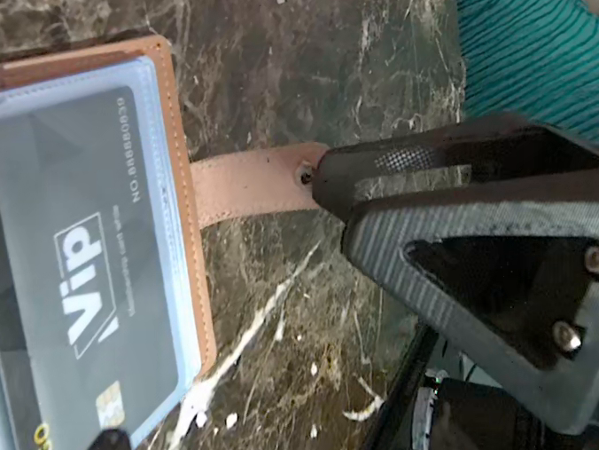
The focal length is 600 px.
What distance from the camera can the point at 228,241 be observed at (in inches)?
8.86

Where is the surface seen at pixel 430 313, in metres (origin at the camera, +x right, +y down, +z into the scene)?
(0.034, 0.021, 0.166)

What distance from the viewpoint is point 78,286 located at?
0.150 m

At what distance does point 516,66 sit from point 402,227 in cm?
49.8

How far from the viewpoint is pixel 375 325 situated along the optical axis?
0.362 metres

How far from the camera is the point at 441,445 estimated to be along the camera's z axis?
9.6 cm

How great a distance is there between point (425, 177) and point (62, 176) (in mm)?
112

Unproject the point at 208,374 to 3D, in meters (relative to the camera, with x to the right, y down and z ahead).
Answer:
(-0.033, 0.047, 0.219)

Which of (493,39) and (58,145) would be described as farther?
(493,39)

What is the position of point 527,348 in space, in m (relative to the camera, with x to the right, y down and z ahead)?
(0.061, 0.029, 0.170)

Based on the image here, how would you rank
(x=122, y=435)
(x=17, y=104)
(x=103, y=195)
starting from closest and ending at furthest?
(x=122, y=435) < (x=17, y=104) < (x=103, y=195)

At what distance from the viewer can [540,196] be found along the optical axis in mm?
155

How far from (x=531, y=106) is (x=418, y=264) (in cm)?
49.8

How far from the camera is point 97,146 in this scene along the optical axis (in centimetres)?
15.1

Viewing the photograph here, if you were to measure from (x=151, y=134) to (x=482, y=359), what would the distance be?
4.24 inches

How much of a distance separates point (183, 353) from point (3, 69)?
0.315 feet

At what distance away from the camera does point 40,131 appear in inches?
5.30

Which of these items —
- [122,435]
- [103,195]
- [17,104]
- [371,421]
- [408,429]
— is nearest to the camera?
[122,435]

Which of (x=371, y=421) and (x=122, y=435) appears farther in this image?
(x=371, y=421)

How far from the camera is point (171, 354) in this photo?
185 millimetres

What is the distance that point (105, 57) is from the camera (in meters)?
0.159

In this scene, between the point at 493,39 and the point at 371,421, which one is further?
the point at 493,39
